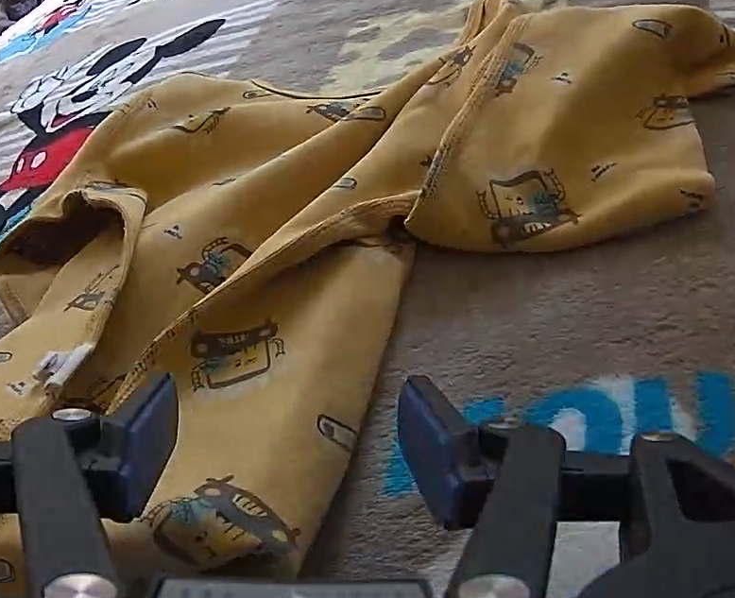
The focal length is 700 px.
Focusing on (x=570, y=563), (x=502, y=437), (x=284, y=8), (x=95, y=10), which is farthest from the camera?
(x=95, y=10)

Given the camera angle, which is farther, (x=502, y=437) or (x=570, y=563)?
(x=570, y=563)

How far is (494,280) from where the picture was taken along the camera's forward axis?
0.23 m

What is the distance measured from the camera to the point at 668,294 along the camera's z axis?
0.654 feet

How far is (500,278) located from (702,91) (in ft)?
0.41

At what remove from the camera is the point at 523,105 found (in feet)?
0.83

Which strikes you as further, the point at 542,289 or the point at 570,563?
the point at 542,289

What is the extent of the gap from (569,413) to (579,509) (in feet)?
0.31

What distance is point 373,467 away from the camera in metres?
0.19

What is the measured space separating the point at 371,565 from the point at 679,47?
231 millimetres

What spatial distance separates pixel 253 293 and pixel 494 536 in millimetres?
148

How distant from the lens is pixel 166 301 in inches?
8.20

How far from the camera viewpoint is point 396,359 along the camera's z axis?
21.8 cm

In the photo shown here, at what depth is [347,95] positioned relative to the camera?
0.37 metres

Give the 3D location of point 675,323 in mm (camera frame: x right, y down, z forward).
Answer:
(89, 9, 191)

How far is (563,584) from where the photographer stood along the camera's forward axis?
0.15m

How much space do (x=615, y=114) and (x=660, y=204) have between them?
0.159 ft

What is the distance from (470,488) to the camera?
0.10 metres

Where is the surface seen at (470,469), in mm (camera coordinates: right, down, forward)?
(15, 24, 98)

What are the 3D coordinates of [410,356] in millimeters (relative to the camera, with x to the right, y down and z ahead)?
(13, 18, 218)

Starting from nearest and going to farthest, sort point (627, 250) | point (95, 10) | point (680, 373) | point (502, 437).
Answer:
point (502, 437), point (680, 373), point (627, 250), point (95, 10)

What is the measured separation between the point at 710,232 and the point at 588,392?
0.240ft
